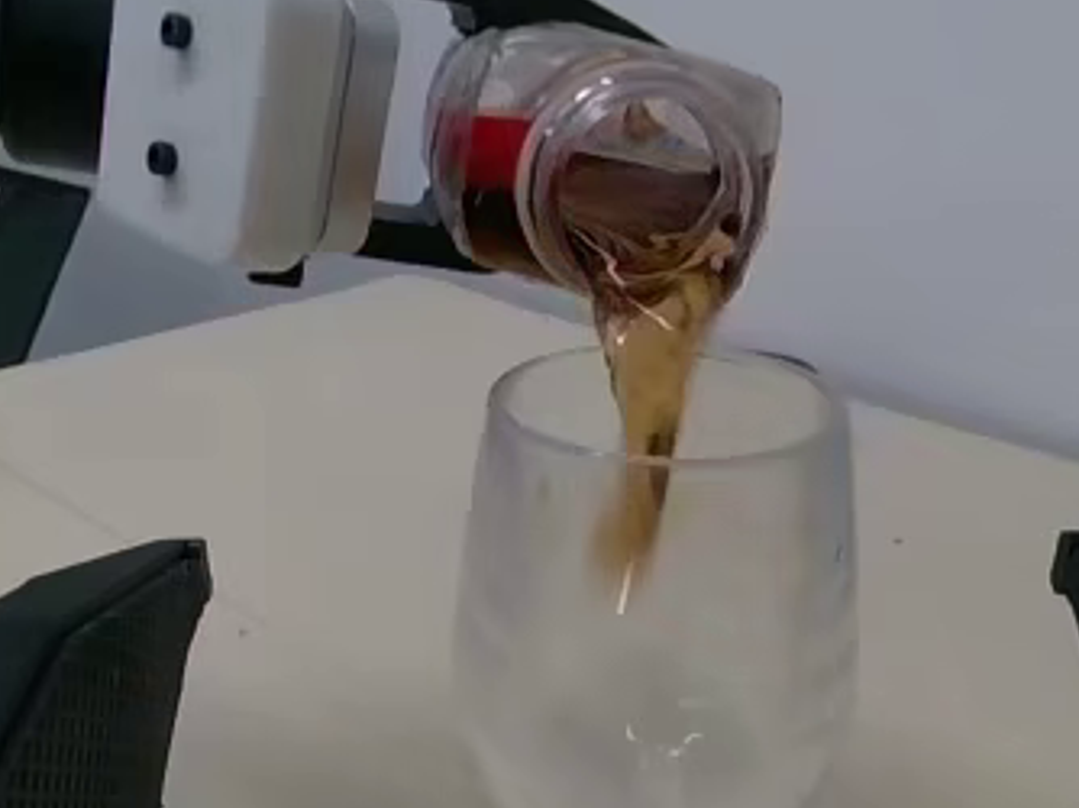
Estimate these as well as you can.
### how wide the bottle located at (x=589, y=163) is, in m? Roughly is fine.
roughly 0.04 meters

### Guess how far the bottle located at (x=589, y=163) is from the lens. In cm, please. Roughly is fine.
roughly 21 centimeters

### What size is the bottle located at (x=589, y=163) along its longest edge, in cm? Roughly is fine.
roughly 6 centimeters

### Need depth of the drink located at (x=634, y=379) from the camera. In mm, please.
roughly 215 millimeters

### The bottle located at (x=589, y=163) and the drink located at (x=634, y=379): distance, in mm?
roughly 37 millimeters

